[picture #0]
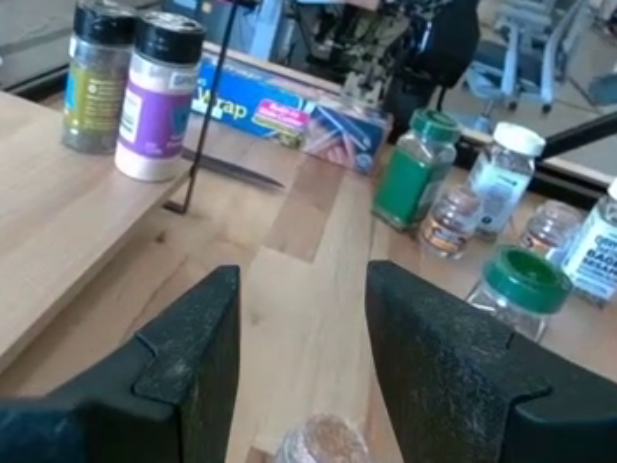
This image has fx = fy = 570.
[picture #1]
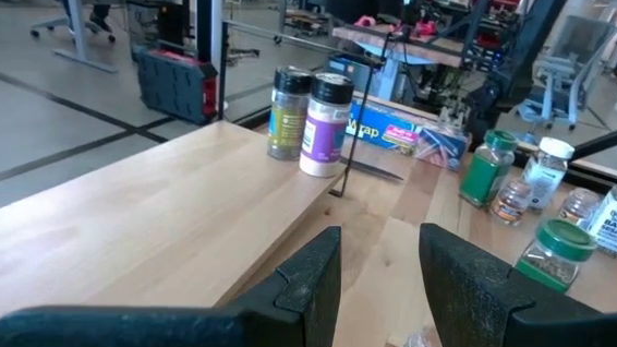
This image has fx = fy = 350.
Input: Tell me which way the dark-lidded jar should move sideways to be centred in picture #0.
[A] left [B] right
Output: A
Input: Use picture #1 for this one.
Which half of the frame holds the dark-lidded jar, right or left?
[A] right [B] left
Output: A
